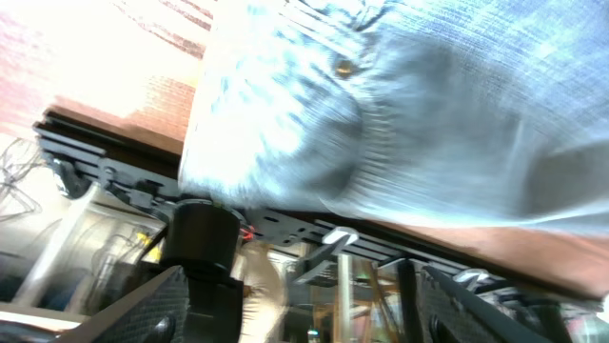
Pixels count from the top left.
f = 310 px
The estimated depth of the spot at pixel (133, 126) from the camera is 249mm.
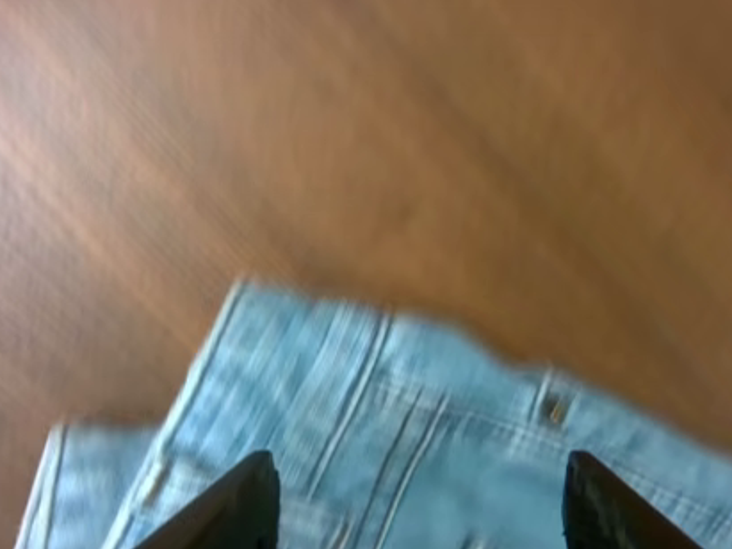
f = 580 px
The estimated depth of the spot at pixel (399, 384) from the camera is 206mm.
